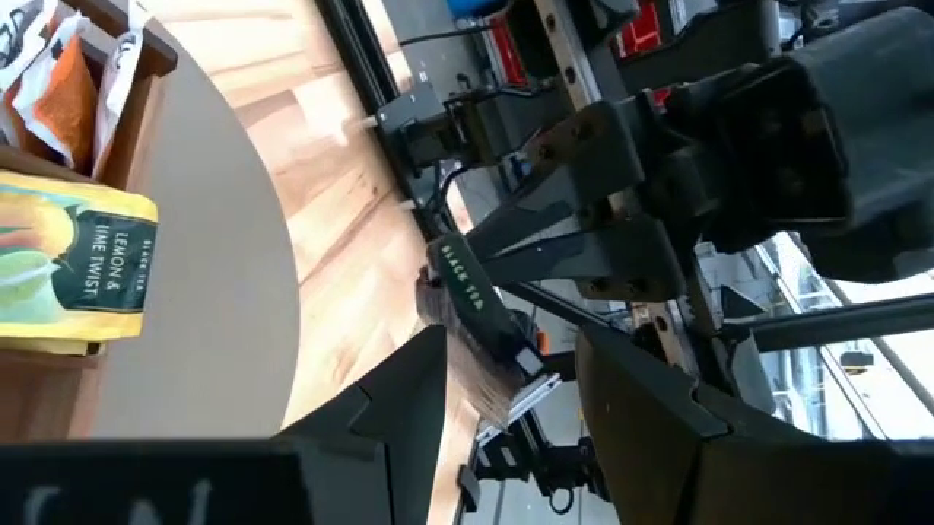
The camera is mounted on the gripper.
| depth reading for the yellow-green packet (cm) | 18.6 |
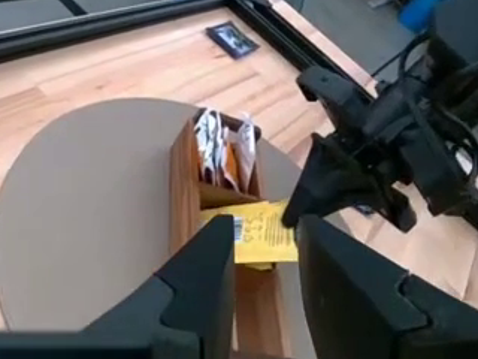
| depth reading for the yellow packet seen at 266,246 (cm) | 39.1 |
